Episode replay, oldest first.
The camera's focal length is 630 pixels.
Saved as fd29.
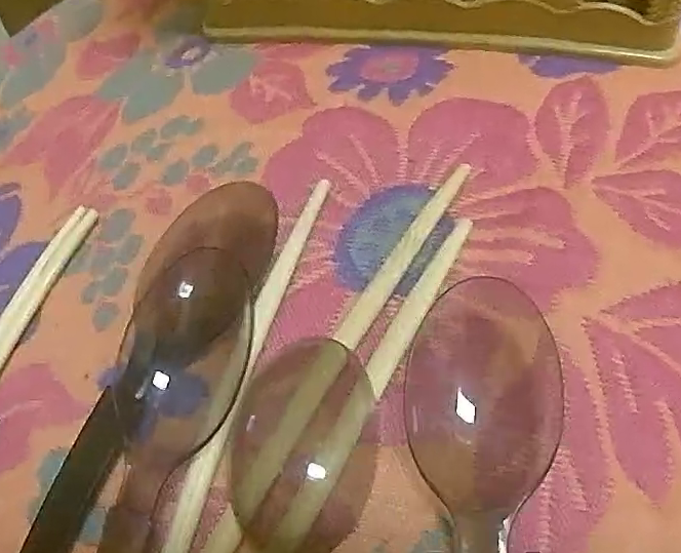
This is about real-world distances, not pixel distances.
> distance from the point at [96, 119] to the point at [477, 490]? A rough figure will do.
The point at [96, 119] and the point at [477, 490] sit about 20 cm from each other.
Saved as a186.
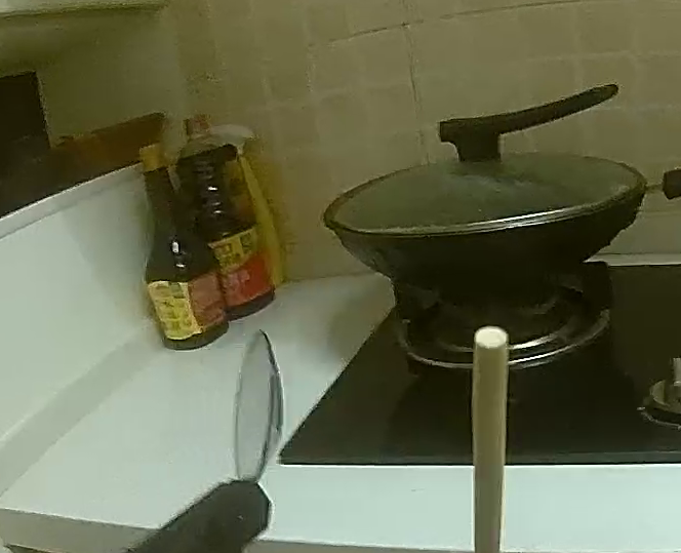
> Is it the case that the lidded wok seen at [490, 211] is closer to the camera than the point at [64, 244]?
yes
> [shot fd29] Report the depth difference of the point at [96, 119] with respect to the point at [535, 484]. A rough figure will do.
Subtracting the depth of the point at [535, 484] from that of the point at [96, 119] gives 11 cm.
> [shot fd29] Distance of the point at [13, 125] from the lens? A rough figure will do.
The point at [13, 125] is at a depth of 24 cm.
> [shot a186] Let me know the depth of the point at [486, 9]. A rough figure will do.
In camera coordinates, the point at [486, 9] has a depth of 79 cm.
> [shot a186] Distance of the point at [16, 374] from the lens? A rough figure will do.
Along the camera's viewing axis, the point at [16, 374] is 65 cm out.
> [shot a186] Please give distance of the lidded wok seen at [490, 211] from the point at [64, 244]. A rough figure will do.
The distance of the lidded wok seen at [490, 211] from the point at [64, 244] is about 52 cm.
